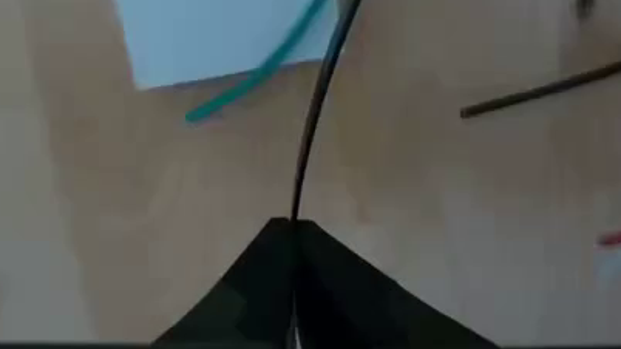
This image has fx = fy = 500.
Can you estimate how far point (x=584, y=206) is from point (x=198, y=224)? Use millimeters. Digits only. 96
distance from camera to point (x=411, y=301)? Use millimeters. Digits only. 71
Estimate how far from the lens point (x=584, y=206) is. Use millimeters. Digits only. 128
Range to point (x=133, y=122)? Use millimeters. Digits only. 125
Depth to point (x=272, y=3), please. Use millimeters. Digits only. 110
